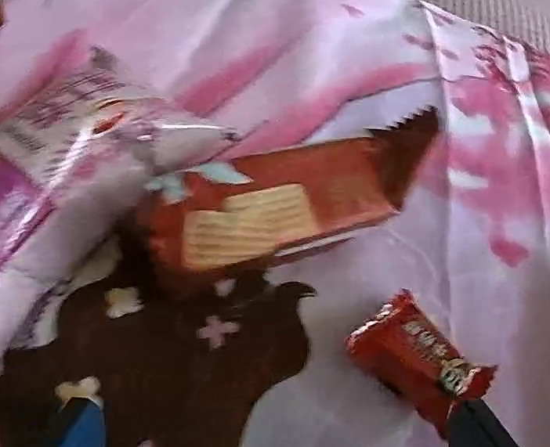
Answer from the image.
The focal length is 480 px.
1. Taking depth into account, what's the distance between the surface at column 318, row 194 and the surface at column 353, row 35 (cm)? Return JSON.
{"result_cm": 13.6}
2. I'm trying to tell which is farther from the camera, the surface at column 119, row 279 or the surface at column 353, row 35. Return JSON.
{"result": "surface at column 353, row 35"}
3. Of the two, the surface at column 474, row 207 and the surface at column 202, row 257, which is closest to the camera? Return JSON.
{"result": "surface at column 202, row 257"}
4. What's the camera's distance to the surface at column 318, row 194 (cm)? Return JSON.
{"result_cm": 11.6}
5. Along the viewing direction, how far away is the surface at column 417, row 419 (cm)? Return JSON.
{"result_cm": 12.5}
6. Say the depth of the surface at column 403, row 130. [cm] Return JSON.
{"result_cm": 12.6}
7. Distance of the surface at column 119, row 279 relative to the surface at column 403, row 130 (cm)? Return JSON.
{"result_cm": 9.1}
